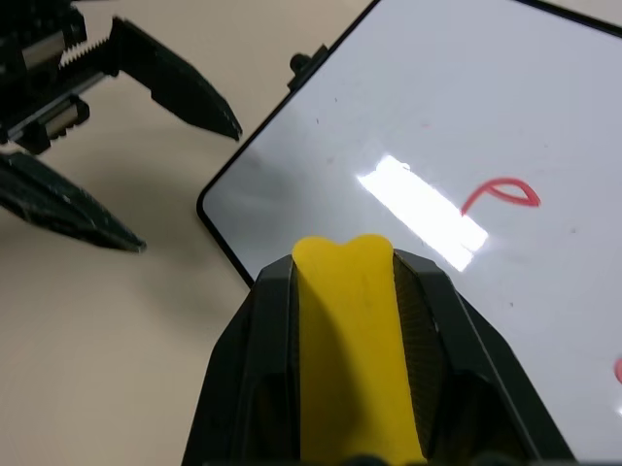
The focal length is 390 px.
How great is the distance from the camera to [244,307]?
7.8 cm

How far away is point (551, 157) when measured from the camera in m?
0.16

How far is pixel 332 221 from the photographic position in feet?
0.62

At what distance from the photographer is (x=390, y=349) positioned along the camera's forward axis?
8.9 cm

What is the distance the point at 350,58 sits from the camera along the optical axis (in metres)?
0.21

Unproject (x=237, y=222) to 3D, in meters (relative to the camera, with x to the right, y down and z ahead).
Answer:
(-0.038, -0.006, 0.211)

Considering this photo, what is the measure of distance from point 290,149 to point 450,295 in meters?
0.15

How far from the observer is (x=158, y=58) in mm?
167

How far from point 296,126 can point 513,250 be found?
0.12 m

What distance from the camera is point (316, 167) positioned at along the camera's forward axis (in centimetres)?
20.1

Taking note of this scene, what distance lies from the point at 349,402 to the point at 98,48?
0.595ft

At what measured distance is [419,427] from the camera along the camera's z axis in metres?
0.08

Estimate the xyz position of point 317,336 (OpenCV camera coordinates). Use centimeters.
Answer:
(0.3, 2.4, 9.0)

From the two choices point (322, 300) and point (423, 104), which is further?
point (423, 104)

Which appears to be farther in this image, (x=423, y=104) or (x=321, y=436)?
(x=423, y=104)

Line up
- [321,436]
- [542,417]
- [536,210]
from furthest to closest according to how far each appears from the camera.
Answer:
[536,210] → [321,436] → [542,417]

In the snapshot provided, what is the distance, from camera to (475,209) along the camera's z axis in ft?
0.54

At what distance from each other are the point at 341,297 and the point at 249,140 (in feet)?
0.50

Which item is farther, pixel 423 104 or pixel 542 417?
pixel 423 104

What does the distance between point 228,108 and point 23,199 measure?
9.1cm

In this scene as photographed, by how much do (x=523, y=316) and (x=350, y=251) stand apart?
89mm

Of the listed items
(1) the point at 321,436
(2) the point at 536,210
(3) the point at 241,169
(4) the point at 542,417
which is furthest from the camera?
(3) the point at 241,169

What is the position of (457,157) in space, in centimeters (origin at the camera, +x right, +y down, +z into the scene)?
(6.9, -3.4, 17.4)
